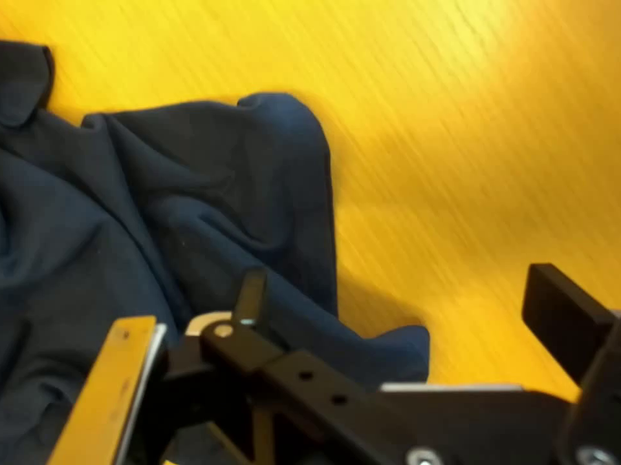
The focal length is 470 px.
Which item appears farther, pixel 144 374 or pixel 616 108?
pixel 616 108

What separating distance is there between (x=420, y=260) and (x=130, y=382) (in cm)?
18.5

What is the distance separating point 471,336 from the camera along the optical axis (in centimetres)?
25.6

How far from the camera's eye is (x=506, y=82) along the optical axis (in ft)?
0.789

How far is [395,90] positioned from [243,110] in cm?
7.9

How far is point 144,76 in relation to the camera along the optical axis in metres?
0.251

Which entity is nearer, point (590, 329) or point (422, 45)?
point (590, 329)

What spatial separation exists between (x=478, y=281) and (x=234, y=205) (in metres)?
0.135

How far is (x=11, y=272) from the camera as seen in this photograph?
22.2 centimetres

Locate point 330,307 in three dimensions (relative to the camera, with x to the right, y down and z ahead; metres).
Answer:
(0.011, 0.040, 0.254)

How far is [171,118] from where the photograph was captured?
0.783 feet

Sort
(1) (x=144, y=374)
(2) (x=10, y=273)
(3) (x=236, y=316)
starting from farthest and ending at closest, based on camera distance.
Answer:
(2) (x=10, y=273) → (3) (x=236, y=316) → (1) (x=144, y=374)

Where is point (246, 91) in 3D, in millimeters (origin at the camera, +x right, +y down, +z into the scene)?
(-33, -74, 249)

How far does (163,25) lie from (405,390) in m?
0.228

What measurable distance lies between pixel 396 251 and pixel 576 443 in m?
0.183

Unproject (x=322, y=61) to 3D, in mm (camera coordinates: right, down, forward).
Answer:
(6, -89, 246)

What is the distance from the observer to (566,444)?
72mm

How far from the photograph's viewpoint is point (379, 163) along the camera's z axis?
0.818 feet

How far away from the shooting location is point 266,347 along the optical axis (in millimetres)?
105

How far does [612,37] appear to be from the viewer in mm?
234

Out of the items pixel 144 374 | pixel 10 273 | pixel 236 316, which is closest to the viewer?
pixel 144 374

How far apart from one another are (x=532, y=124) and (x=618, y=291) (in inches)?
3.86
